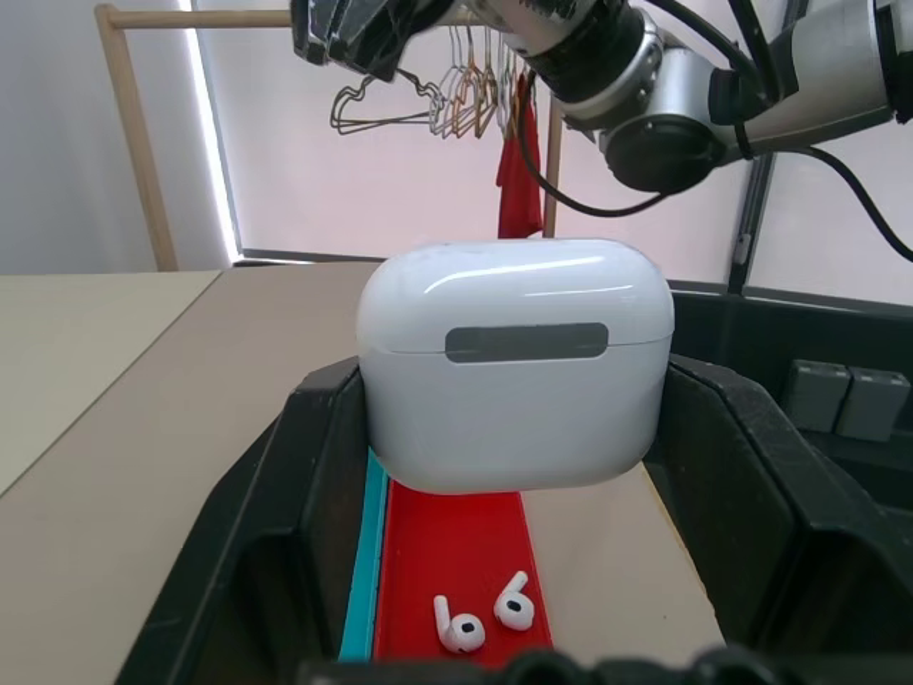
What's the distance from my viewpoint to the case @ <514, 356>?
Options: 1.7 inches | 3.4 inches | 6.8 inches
3.4 inches
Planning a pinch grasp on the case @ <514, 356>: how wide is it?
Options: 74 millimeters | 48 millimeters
48 millimeters
